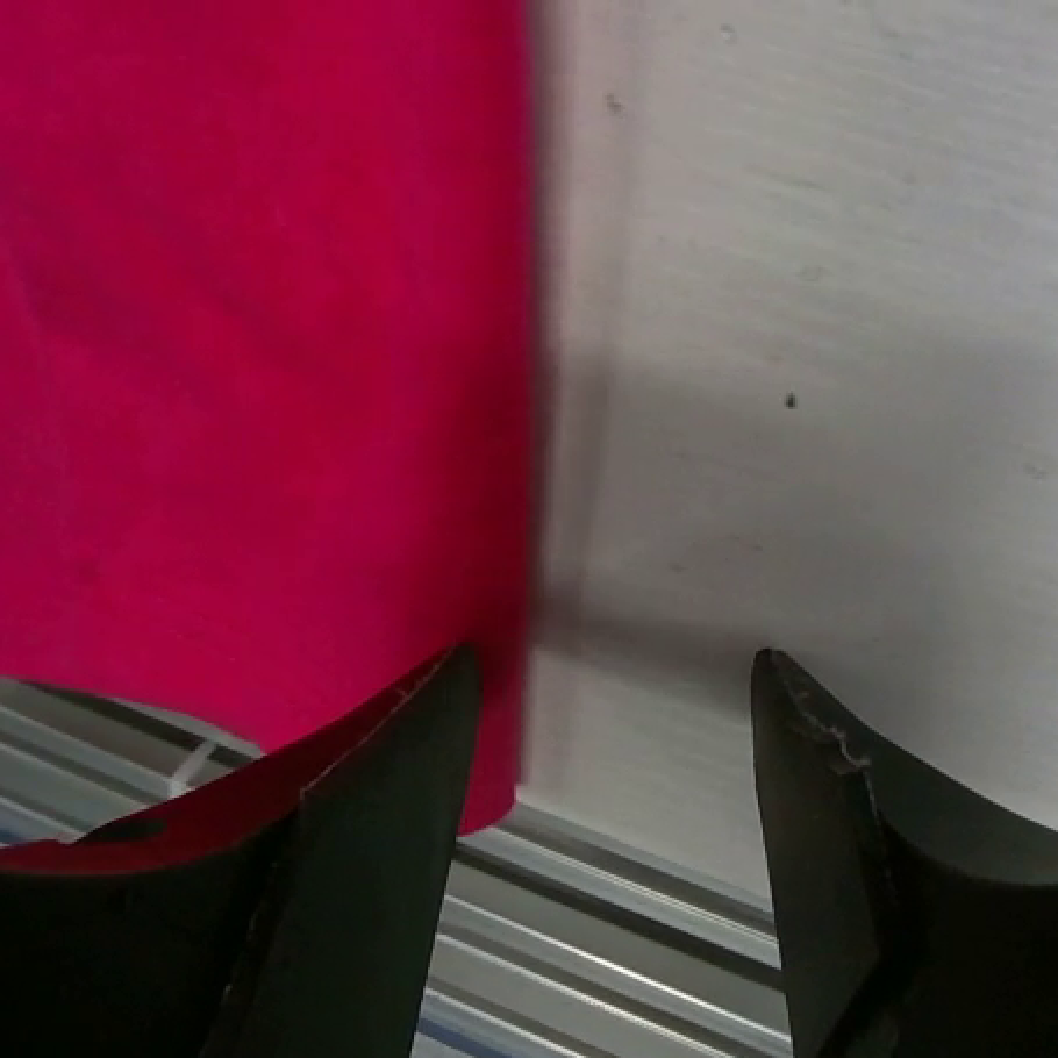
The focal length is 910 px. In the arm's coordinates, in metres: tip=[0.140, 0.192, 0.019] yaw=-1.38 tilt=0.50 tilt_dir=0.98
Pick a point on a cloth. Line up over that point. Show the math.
Cloth: pixel (219, 238)
Where the gripper would land: (632, 646)
Offset right in the picture ≈ -0.061 m
Offset up in the picture ≈ 0.064 m
Picture right, in the arm's axes = (cos(yaw), sin(yaw)) = (cos(-1.38), sin(-1.38)) = (0.190, -0.982)
Picture up, in the arm's axes = (-sin(yaw), cos(yaw)) = (0.982, 0.190)
Move = offset right × picture right + offset up × picture up = -0.061 × (0.190, -0.982) + 0.064 × (0.982, 0.190) = (0.051, 0.072) m
Goal = tip + move = (0.140, 0.192) + (0.051, 0.072) = (0.191, 0.264) m
Length of the move = √(0.051² + 0.072²) = 0.088 m
Already lined up (within 0.02 m)? 0.088 ≥ 0.02, so no
